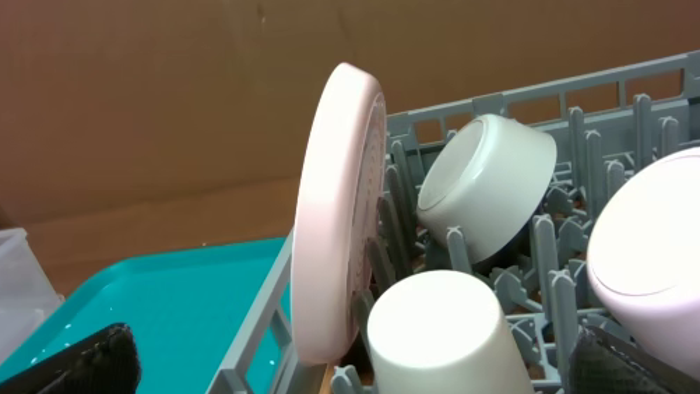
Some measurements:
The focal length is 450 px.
I'd like to know which is nearer the camera: the point at [499, 243] or the point at [229, 277].
Answer: the point at [499, 243]
Estimate the distance from the camera to the point at [220, 180]. Round it.
Answer: 0.72m
At what distance from the camera does the point at [319, 62] appear? Round it.
Answer: 0.58m
whats closer to the camera the point at [13, 289] or the point at [92, 48]
Answer: the point at [13, 289]
